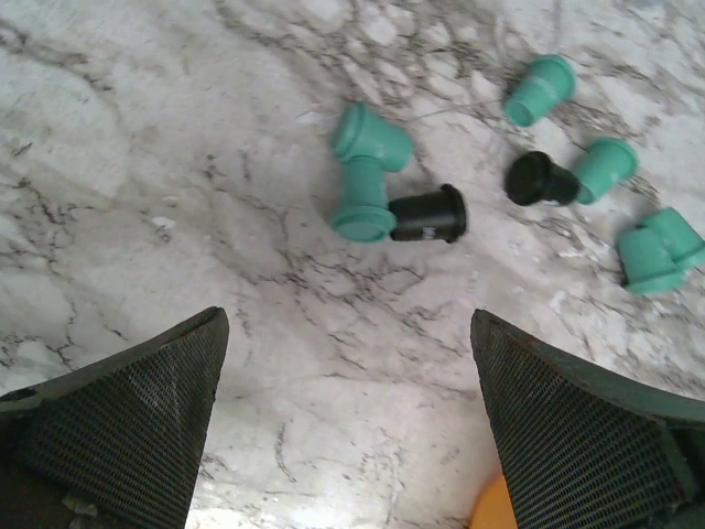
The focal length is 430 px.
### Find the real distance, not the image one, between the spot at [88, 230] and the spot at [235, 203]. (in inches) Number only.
3.0

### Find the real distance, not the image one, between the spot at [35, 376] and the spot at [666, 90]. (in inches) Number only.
19.2

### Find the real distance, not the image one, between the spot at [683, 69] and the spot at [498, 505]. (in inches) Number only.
15.2

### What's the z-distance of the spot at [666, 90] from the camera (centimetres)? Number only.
35.9

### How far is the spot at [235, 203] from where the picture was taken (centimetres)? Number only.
24.4

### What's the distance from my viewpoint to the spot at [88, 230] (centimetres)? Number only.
22.1

